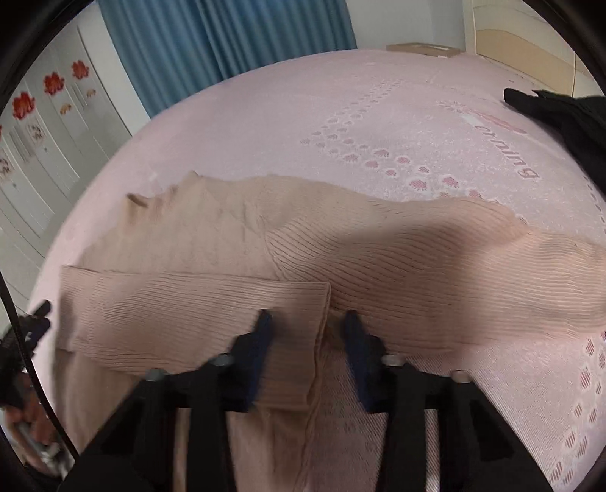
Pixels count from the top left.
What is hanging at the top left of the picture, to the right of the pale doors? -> It is a blue curtain hanging in folds.
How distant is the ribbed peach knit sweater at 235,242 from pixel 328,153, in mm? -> 145 mm.
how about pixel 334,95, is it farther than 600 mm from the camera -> No.
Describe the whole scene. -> A peach ribbed long-sleeved garment is spread on a pink patterned bed, with one sleeve folded across its body and the other stretched out to the right. Black gripper fingers reach in from the bottom, and a black item lies at the right edge. Behind the bed are a blue curtain and pale doors decorated with red flowers.
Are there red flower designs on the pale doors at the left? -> Yes, the pale doors have red flower designs on them.
